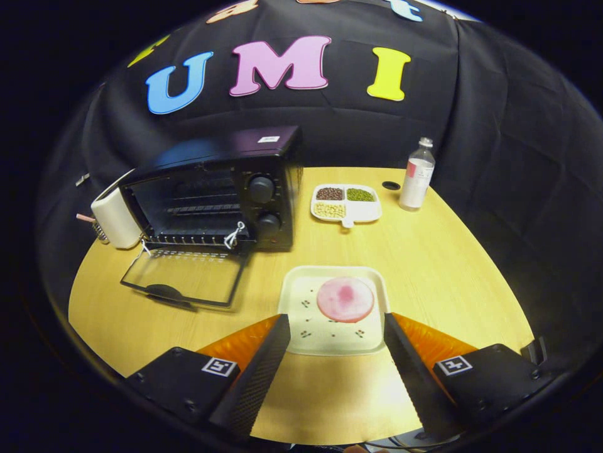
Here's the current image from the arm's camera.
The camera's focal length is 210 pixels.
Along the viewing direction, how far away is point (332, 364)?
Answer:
about 7.5 inches
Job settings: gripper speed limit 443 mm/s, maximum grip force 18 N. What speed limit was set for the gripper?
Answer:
443 mm/s
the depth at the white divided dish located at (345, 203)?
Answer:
about 17.5 inches
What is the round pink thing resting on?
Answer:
A cream square plate.
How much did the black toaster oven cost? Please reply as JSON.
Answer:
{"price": null, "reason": "The photo can't show what the oven cost."}
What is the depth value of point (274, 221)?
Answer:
about 11.9 inches
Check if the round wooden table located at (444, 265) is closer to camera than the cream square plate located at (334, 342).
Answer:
nope
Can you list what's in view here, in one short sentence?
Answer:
There is a black toaster oven, a bottle, a divided dish, a square plate with a round pink item, a white container, and colorful letters on a dark cloth.
